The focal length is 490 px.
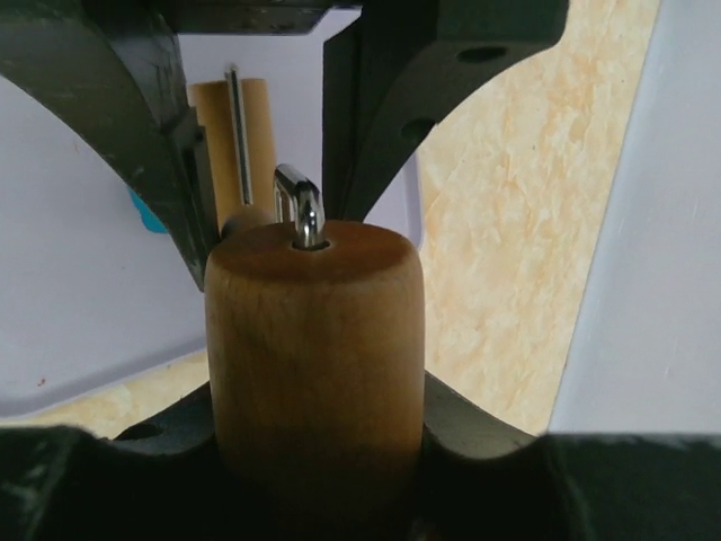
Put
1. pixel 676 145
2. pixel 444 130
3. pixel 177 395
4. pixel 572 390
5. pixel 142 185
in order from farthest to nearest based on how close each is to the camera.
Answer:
pixel 572 390 > pixel 676 145 > pixel 444 130 > pixel 177 395 > pixel 142 185

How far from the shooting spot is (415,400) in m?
0.08

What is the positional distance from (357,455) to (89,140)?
0.08 metres

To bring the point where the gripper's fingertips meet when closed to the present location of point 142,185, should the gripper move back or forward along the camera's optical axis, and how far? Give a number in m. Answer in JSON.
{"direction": "back", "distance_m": 0.037}

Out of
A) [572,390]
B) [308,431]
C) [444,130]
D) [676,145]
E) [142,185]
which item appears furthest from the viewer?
[572,390]

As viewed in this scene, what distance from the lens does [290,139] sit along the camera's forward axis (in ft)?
1.01

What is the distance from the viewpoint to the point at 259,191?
0.16m

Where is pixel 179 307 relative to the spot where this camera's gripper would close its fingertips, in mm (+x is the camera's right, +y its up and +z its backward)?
(-101, -1, -145)

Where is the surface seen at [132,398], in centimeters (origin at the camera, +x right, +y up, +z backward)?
(-14.0, -7.8, -29.1)

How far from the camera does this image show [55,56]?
68mm

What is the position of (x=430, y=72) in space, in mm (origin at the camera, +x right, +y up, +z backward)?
(12, 34, -84)

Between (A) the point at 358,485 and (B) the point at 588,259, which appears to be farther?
(B) the point at 588,259

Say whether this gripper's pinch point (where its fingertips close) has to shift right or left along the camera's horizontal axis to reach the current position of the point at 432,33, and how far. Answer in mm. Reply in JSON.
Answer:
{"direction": "right", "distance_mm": 20}

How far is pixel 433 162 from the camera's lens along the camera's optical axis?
14.99 inches

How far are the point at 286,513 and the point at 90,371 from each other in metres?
0.25

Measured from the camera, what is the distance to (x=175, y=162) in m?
0.11

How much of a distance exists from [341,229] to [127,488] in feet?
0.18

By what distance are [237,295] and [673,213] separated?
552 mm

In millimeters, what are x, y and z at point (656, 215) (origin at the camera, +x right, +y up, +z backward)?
(307, 57, -516)

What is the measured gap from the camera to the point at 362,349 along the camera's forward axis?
0.07m

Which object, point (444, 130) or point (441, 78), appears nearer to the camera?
point (441, 78)

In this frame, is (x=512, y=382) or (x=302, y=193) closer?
(x=302, y=193)

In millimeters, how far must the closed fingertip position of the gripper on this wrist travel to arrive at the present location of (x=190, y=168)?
64

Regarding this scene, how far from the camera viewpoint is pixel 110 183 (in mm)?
256

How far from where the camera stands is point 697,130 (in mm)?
489

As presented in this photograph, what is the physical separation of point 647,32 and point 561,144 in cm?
16.2
